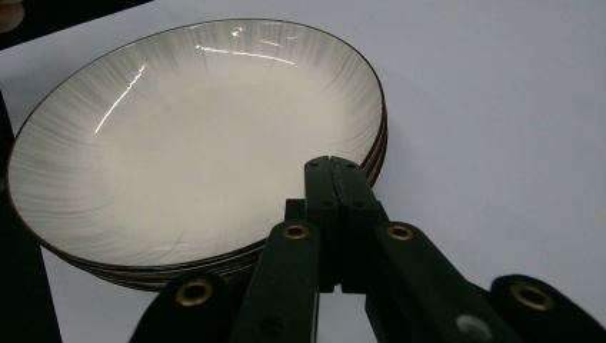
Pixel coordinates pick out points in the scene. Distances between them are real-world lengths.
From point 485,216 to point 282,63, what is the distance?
0.15 metres

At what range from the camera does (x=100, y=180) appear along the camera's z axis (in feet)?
0.55

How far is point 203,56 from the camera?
0.22 m

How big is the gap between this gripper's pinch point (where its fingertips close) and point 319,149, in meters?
0.07

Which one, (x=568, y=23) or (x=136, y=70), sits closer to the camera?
(x=136, y=70)

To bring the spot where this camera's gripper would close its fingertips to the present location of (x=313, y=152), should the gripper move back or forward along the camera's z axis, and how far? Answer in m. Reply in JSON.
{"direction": "forward", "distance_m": 0.062}

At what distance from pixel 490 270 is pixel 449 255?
0.057 ft

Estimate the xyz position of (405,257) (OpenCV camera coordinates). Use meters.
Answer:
(0.020, 0.017, 0.061)

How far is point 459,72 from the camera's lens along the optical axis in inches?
9.03

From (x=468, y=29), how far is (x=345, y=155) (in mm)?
197

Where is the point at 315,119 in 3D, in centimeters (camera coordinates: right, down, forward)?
(0.8, -3.1, 18.8)

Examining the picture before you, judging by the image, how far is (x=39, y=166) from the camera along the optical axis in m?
0.15

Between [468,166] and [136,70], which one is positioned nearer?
[468,166]

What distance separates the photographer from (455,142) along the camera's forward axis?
185 mm

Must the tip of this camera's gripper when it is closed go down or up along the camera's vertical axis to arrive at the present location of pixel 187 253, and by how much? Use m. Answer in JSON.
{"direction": "down", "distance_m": 0.028}

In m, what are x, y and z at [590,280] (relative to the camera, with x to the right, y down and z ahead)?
(0.120, 0.046, 0.129)

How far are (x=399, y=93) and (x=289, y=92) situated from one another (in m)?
0.08

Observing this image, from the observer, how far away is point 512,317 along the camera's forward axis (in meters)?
0.05

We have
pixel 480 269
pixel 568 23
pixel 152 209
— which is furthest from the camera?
pixel 568 23

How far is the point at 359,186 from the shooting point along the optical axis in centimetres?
8.5

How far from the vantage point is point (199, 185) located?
0.554 ft

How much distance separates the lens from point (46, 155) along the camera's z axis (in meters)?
0.16

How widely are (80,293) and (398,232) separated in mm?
156

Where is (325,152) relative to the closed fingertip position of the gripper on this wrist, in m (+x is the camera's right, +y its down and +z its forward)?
(0.004, -0.017, 0.060)

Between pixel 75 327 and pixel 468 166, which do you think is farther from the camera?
pixel 468 166

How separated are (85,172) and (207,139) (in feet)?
0.22

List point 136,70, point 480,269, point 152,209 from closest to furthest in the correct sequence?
point 480,269, point 152,209, point 136,70
